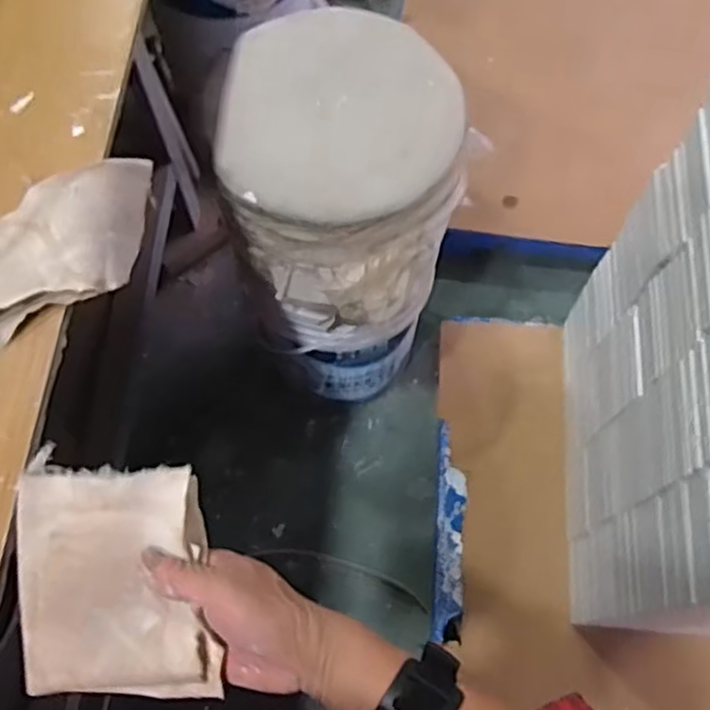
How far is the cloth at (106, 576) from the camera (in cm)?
39.4
